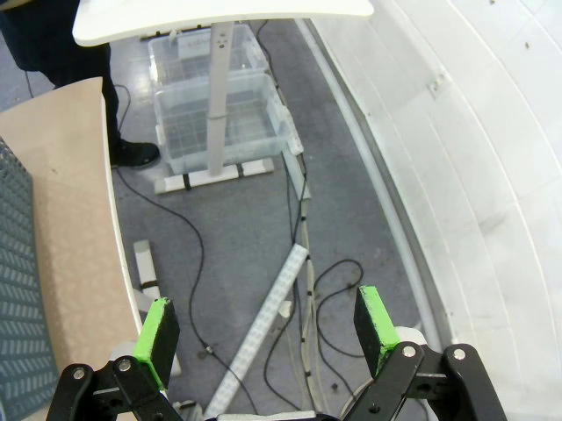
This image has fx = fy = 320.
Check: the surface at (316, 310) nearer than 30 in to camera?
no
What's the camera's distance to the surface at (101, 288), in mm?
296 mm
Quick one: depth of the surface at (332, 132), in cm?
150 cm
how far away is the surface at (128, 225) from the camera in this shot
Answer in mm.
1179 mm
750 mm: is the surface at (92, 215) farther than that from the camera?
no
